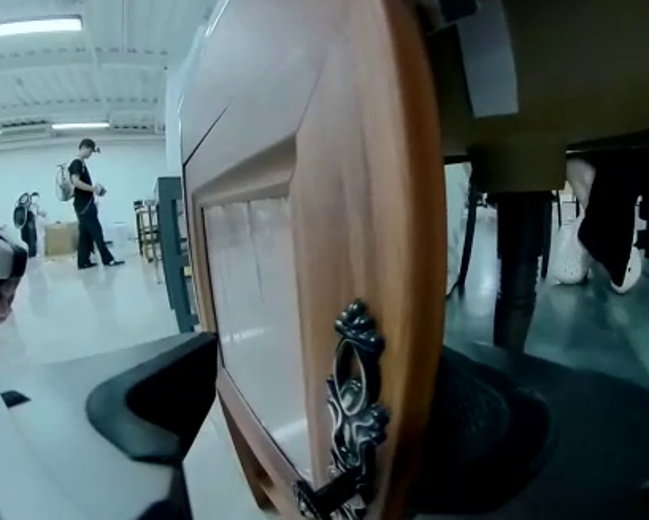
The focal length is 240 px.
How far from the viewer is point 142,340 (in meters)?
1.045

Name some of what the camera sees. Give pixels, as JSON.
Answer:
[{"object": "cabinet door", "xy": [395, 198]}]

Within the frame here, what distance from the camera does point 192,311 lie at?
0.889 metres

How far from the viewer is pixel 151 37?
5.383ft

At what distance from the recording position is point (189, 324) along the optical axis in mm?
867

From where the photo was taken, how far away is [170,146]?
89.13 inches
